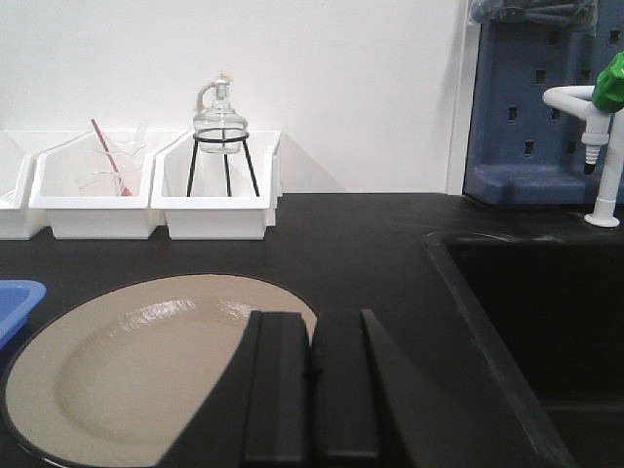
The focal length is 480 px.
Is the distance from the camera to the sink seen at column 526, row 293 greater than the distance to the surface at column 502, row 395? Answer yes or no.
Yes
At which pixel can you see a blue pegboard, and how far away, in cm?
column 526, row 108, 76 cm
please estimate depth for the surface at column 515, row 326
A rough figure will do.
Roughly 68 cm
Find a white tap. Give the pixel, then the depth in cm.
column 596, row 125, 49 cm
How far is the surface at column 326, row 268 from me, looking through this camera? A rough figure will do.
Roughly 58 cm
